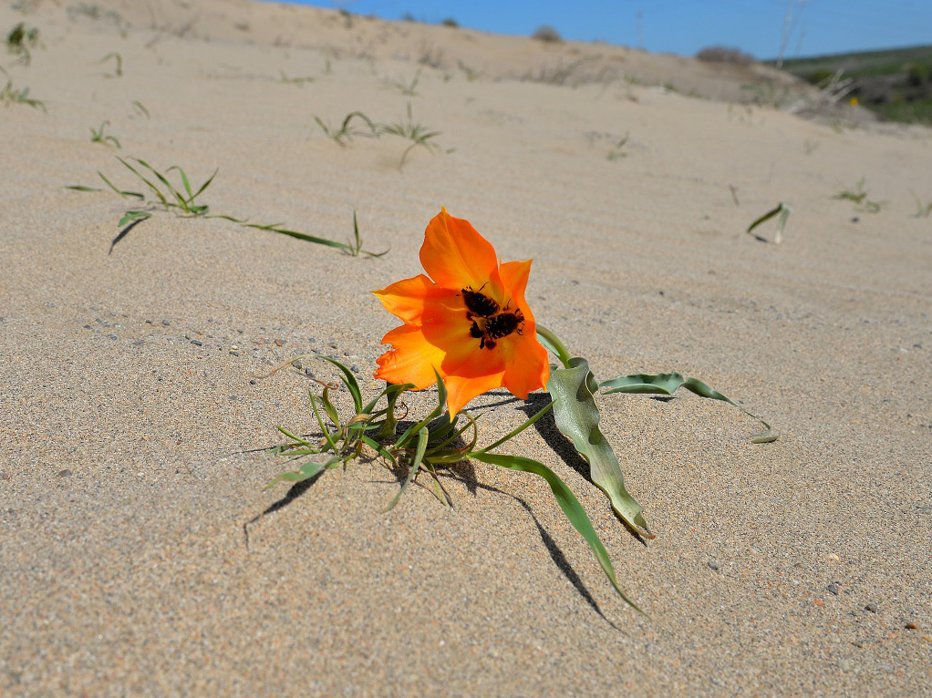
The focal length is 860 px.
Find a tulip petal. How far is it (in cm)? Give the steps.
Position in the image: (456, 252)
Edges: (428, 223), (485, 282)
Size in the image = √((485 − 428)² + (282 − 223)²) = 82 px
Physical size ≈ 3.2 cm
Depth = focal length × physical size ÷ size in the image = 860 × 3.2 ÷ 82 = 33.6 cm
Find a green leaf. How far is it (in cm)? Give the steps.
Position in the image: (674, 386)
Edges: (603, 382), (771, 425)
Size in the image = √((771 − 603)² + (425 − 382)²) = 173 px
Physical size ≈ 8.2 cm
Depth = focal length × physical size ÷ size in the image = 860 × 8.2 ÷ 173 = 40.8 cm
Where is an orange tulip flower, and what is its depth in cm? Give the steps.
Position in the image: (461, 320)
Edges: (435, 217), (484, 391)
Size in the image = √((484 − 435)² + (391 − 217)²) = 181 px
Physical size ≈ 7.1 cm
Depth = focal length × physical size ÷ size in the image = 860 × 7.1 ÷ 181 = 33.7 cm
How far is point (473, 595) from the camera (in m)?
0.30
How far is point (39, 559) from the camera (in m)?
0.29
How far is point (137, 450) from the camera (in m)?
0.35
